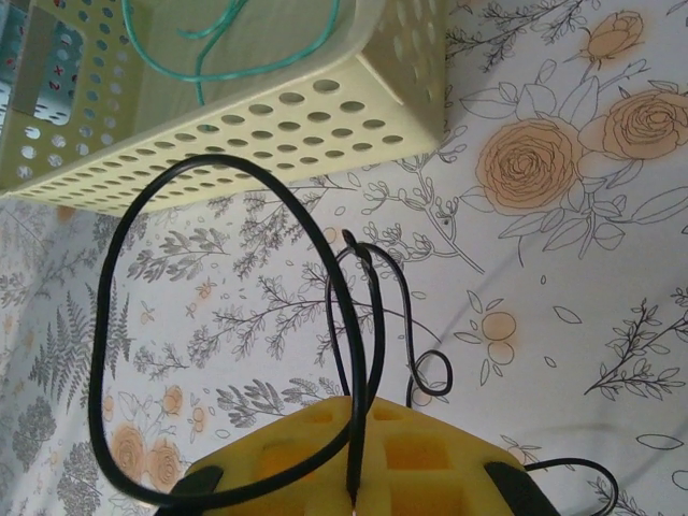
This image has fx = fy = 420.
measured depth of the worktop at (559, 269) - 0.153 m
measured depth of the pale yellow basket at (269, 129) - 0.167 m
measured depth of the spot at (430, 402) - 0.169 m
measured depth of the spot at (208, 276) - 0.261 m
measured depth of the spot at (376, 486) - 0.058 m
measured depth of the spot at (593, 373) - 0.141 m
